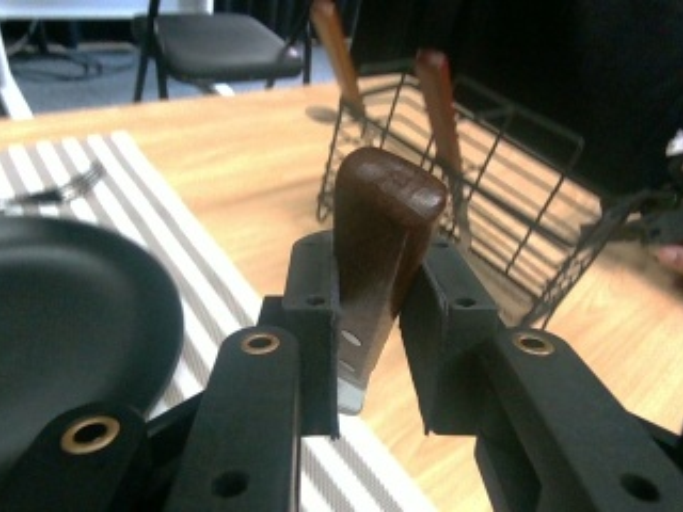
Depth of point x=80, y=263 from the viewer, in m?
0.313
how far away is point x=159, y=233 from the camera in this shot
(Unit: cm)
37.4
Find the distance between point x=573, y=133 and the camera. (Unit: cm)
135.7
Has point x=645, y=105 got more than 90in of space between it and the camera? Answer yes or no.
no
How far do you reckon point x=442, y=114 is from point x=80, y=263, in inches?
10.1
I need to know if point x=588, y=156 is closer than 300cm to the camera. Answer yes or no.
yes
